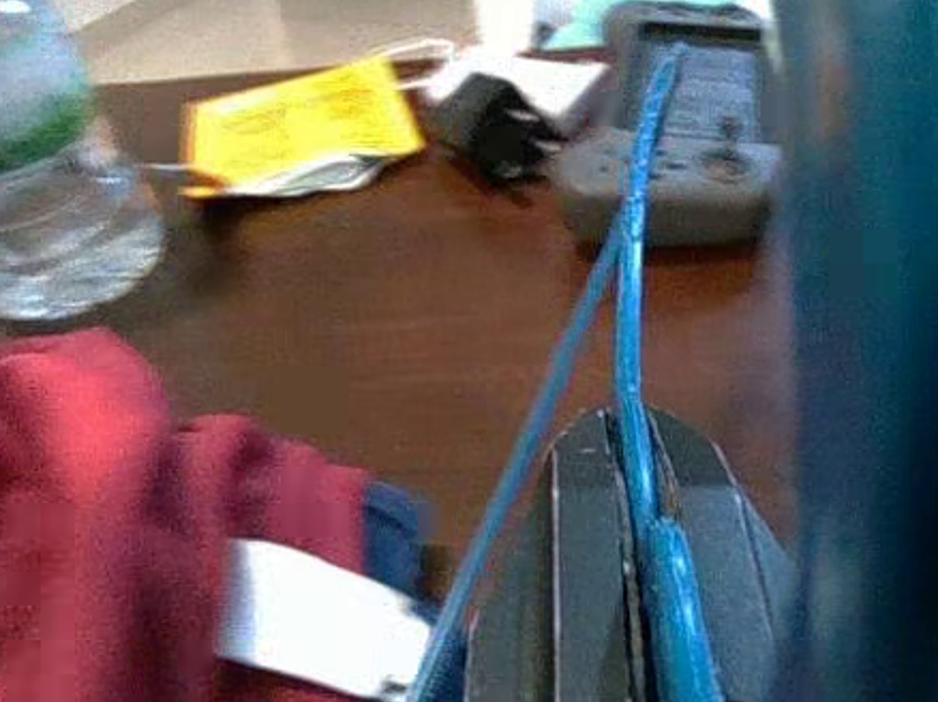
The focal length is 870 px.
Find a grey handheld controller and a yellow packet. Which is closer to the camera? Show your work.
Grey handheld controller: pixel (718, 155), depth: about 37.9 cm
Yellow packet: pixel (251, 138), depth: about 49.6 cm
Comparison: 37.9 < 49.6
Answer: grey handheld controller
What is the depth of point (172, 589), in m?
0.163
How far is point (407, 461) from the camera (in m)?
0.309
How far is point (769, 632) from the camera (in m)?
0.066
